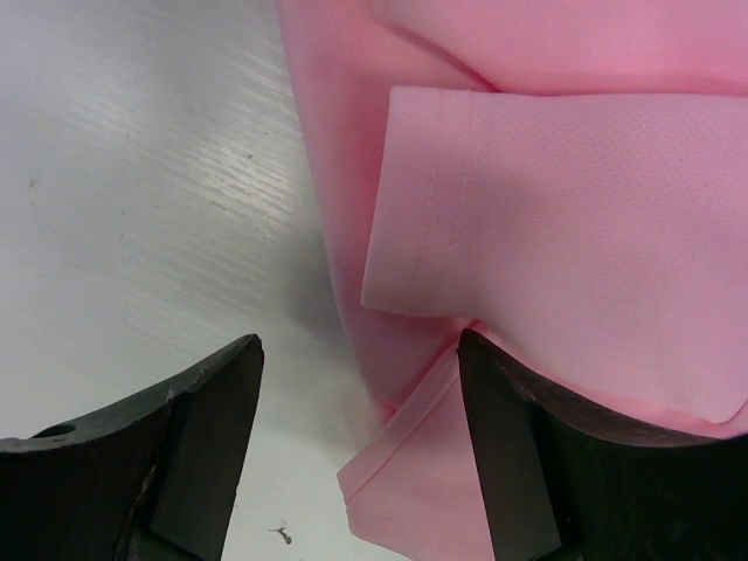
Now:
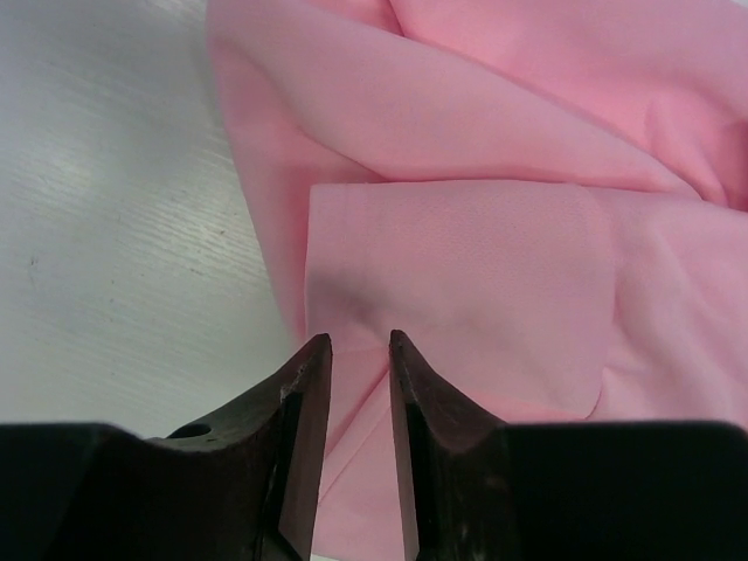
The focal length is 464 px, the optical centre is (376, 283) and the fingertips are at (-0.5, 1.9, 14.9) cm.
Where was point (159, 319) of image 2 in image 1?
[176, 261]
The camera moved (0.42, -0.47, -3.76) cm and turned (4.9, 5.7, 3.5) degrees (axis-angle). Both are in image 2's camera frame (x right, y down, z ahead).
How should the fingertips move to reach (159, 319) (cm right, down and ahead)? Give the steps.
Same point in image 1: (176, 261)
Lens distortion: small
Corrected for the turn = (176, 261) rotated by (-4.9, -5.7, -3.5) degrees = (119, 315)
Parallax in x = 119 - 159 = -40 px
Pixels from centre = 119 - 376 = -257 px
Depth = (focal length * move right - pixels from centre * move ahead) / parallax = (464 * 0.42 - (-257) * (-3.76)) / (-40) = (194.88 - 966.32) / (-40) = -771.44 / (-40) = 19.3 cm
Right of the camera = (x - centre x) * depth / focal length = (159 - 376) * 19.3 / 464 = -9.0 cm
Down from the camera = (y - centre y) * depth / focal length = (319 - 283) * 19.3 / 464 = 1.5 cm
From the fingertips = (right, down, depth) - fingertips = (-9.0, 1.5, 19.3) - (-0.5, 1.9, 14.9) = (-8.5, -0.4, 4.4) cm
Is that point where the fingertips would close? no
